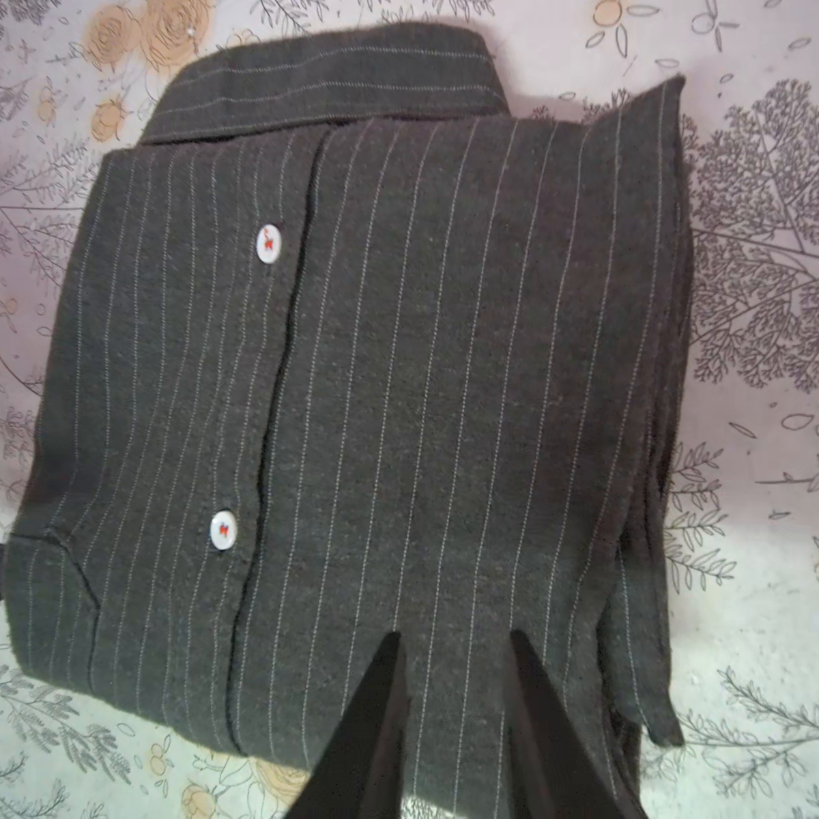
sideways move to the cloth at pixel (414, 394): Left 1.1 centimeters.
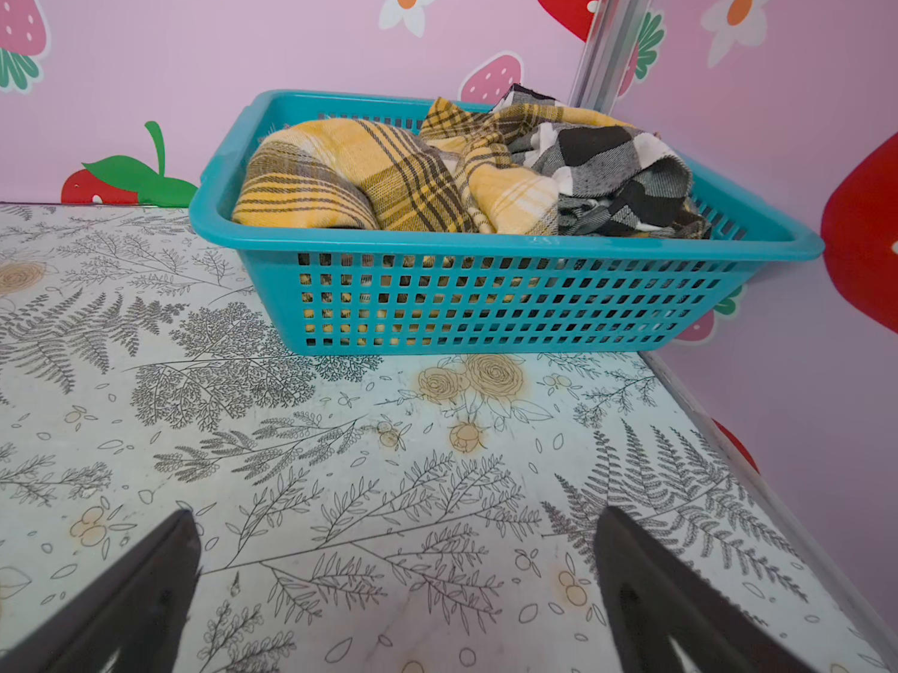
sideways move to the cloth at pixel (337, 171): Left 3.4 centimeters.
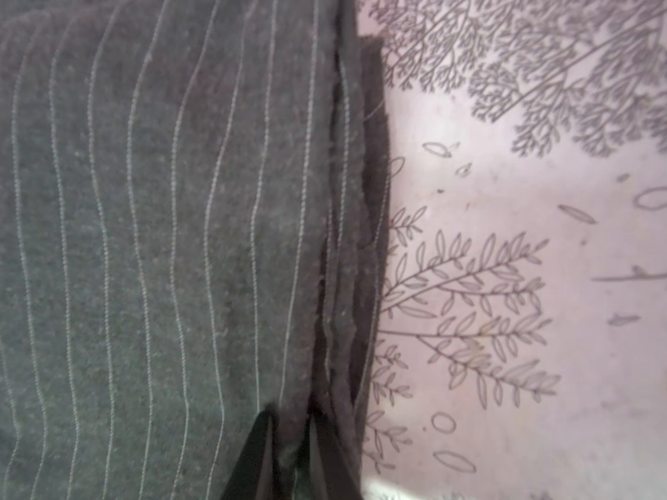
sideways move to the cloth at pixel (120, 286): Left 5.2 centimeters.
